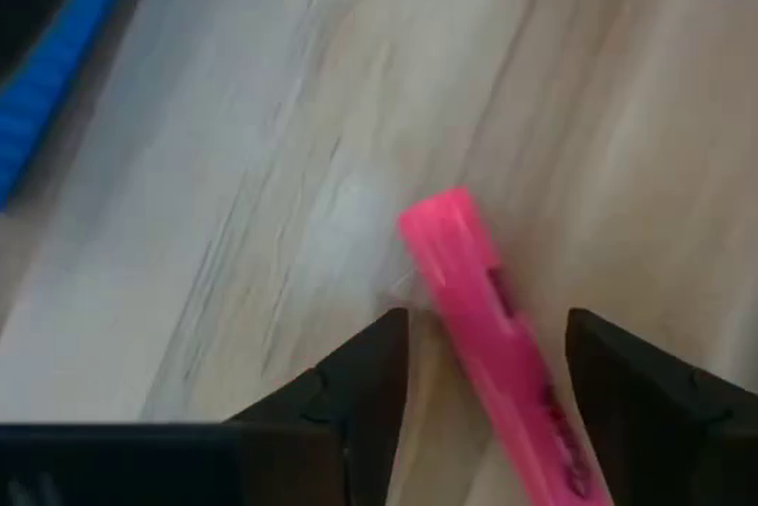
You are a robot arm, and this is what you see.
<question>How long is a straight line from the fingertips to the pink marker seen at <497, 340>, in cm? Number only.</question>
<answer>0.7</answer>
